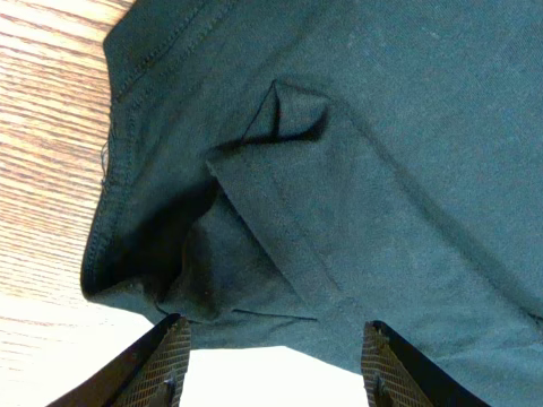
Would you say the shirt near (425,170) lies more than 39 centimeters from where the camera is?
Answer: no
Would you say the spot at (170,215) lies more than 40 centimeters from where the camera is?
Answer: no
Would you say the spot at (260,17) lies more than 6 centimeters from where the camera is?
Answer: yes
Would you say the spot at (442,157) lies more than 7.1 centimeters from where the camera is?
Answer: yes
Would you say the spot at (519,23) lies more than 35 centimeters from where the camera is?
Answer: no
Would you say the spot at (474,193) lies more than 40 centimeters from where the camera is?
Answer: no
